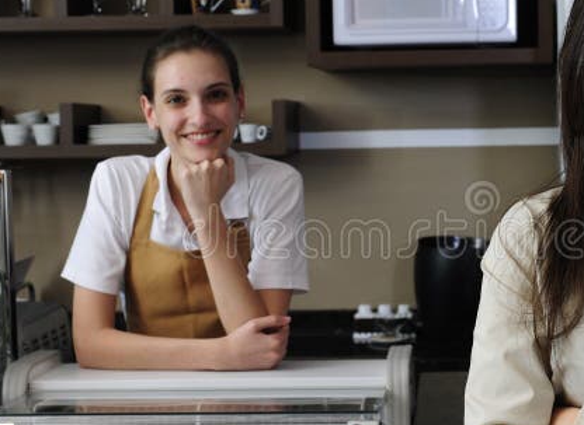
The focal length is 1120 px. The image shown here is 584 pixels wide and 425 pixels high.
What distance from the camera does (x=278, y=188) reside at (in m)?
2.72

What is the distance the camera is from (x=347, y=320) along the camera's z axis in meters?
3.60

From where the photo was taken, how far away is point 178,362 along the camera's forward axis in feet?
7.31

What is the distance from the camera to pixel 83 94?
3748mm

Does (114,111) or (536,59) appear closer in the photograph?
(536,59)

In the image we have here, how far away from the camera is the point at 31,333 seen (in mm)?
2584

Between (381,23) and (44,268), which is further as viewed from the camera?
(44,268)

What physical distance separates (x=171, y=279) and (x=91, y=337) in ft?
0.93

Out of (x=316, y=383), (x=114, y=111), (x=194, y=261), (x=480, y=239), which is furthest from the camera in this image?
(x=114, y=111)

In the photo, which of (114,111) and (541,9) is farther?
(114,111)

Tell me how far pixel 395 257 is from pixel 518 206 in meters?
2.31

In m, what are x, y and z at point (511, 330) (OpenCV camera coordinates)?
(0.25, 0.14, 1.29)

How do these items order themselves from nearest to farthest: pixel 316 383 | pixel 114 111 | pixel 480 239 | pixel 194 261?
1. pixel 316 383
2. pixel 194 261
3. pixel 480 239
4. pixel 114 111

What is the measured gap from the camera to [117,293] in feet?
8.43

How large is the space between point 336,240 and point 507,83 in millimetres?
757

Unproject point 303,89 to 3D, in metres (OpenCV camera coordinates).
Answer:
(0.04, -0.40, 3.65)

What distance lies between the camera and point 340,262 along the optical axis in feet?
12.1

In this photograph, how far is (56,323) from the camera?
9.21ft

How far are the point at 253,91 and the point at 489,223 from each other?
0.88m

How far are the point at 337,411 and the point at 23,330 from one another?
94cm

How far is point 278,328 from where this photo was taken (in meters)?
2.24

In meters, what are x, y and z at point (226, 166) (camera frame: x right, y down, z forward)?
(-0.15, -0.11, 2.58)

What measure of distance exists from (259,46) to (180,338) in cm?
145
